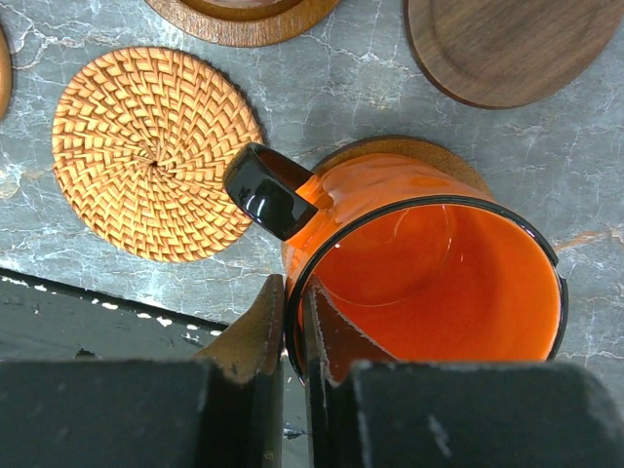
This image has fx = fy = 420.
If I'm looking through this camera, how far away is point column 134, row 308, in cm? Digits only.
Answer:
24.6
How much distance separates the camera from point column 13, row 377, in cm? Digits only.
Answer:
3.2
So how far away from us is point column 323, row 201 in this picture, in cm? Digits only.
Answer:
13.1
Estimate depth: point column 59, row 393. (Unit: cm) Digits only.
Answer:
3.1
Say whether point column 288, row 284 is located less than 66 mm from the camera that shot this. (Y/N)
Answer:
N
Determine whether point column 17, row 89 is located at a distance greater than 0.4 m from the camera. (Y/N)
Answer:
N
